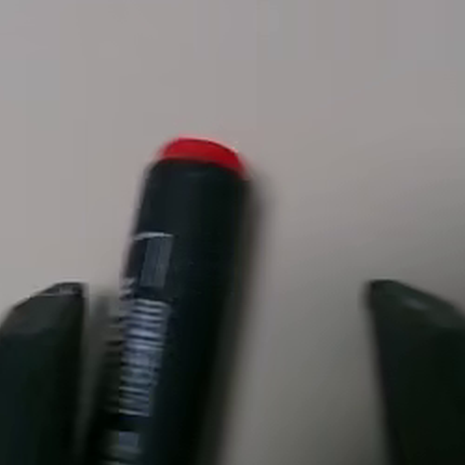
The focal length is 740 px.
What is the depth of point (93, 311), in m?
0.124
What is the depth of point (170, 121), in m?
0.137
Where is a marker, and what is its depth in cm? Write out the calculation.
Pixel: (185, 244)
Edges: (106, 351), (212, 371)
Size in the image = √((212 - 106)² + (371 - 351)²) = 108 px
Physical size ≈ 1.7 cm
Distance from the camera = focal length · physical size / size in the image = 740 · 1.7 / 108 = 11.6 cm
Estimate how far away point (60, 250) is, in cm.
12.9
